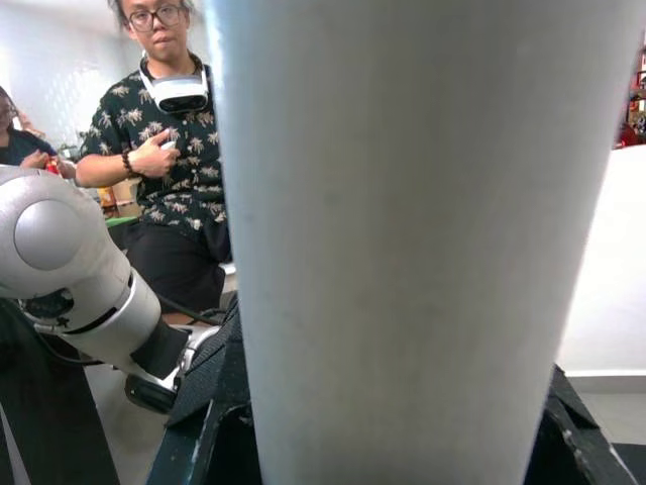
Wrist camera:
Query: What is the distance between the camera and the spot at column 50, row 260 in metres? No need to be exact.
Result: about 0.23 metres
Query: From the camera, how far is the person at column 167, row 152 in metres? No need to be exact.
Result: about 1.04 metres
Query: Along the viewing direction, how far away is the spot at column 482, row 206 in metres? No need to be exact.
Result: about 0.05 metres
